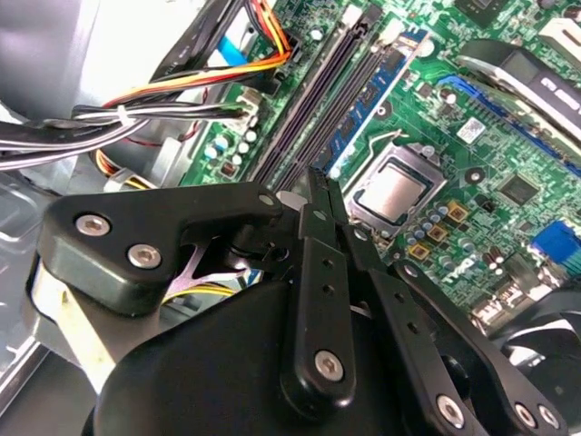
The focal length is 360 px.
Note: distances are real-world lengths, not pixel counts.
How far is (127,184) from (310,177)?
123 mm

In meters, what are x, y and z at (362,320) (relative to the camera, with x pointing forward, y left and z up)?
(0.093, -0.019, -0.027)

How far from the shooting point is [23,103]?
237 mm

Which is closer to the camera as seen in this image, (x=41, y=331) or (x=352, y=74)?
(x=41, y=331)

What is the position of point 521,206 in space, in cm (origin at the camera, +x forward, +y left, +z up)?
(23.1, -15.1, 0.5)

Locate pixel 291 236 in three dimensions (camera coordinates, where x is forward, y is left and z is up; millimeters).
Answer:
(119, -1, -7)

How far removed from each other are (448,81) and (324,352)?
0.176 m

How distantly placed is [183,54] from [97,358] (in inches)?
4.97

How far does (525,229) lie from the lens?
0.790 ft

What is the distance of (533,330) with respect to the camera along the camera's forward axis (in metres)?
0.210

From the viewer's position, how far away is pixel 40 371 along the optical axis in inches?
8.57

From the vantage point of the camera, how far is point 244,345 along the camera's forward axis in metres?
0.070

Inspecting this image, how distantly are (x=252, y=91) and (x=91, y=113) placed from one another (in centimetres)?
8.1

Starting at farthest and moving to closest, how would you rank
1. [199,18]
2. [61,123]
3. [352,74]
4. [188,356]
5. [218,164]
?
1. [218,164]
2. [352,74]
3. [61,123]
4. [199,18]
5. [188,356]

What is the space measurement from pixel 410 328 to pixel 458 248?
18.7 cm

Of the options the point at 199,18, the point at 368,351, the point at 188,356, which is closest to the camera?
the point at 188,356

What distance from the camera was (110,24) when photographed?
209mm

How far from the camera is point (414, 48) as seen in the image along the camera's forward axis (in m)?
0.172

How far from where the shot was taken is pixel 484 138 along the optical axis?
0.212 m

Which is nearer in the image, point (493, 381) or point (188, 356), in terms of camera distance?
point (188, 356)

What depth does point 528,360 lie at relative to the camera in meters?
0.203

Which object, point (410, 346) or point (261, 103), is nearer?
point (410, 346)

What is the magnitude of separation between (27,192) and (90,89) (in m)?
0.084
